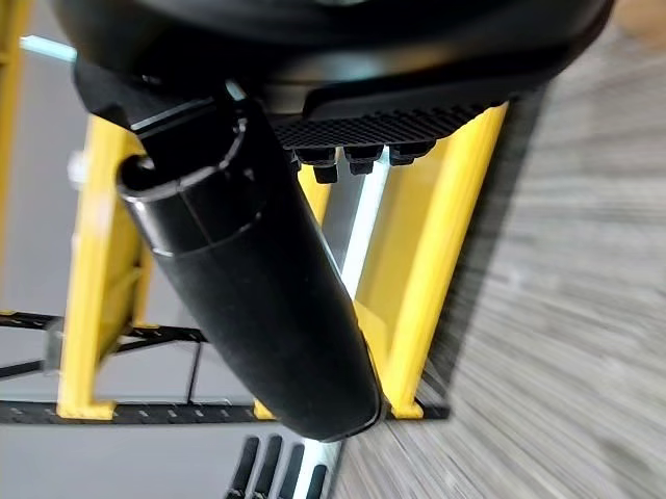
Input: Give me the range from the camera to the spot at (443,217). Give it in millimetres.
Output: 815 millimetres.
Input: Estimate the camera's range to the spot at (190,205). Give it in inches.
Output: 2.2 inches.
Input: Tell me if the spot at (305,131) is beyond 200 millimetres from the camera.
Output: Nope.
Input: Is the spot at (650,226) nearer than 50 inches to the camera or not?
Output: Yep.
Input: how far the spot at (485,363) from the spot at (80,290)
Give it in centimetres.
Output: 98.5 centimetres.
